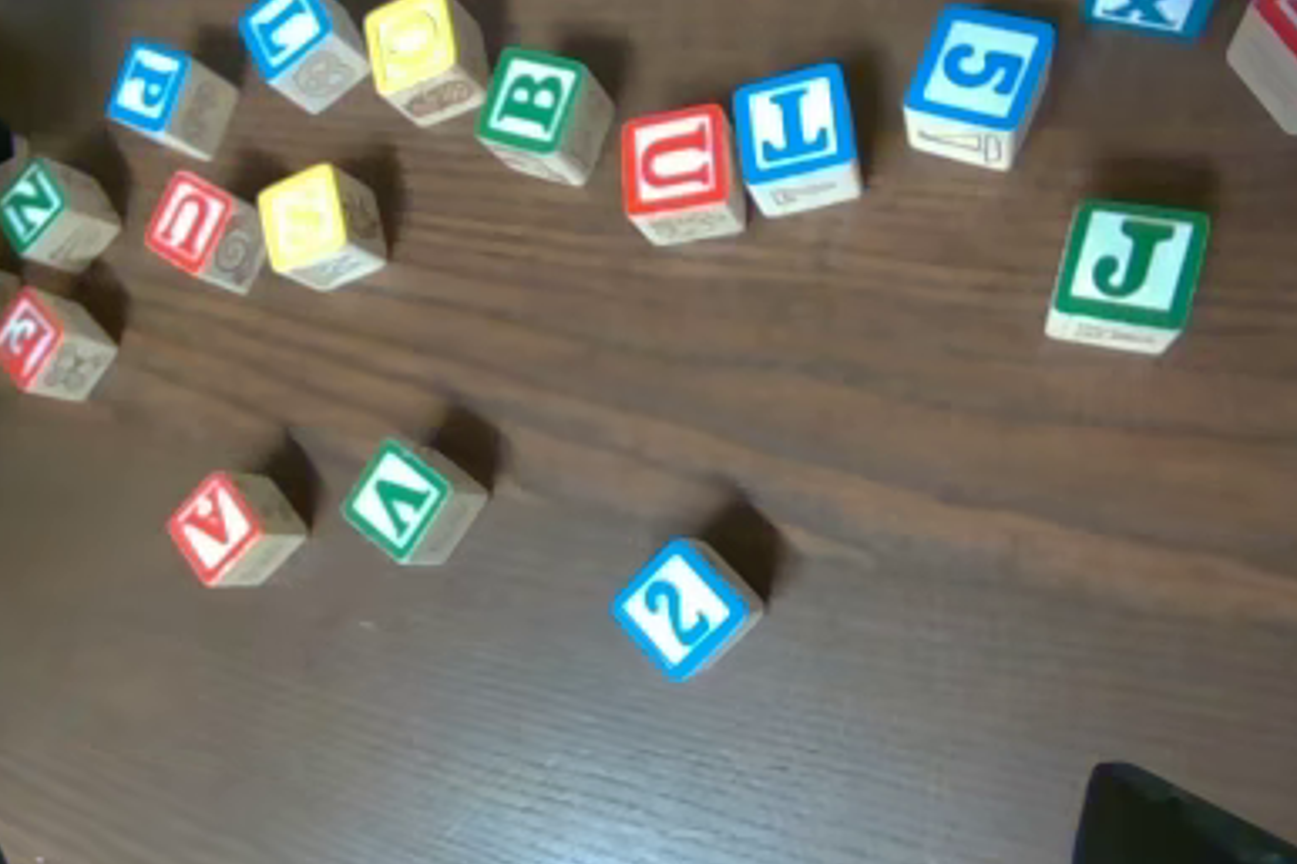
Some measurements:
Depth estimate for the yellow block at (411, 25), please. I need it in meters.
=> Maybe 0.355 meters.
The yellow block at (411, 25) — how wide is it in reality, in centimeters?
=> That'd be about 3.0 centimeters.
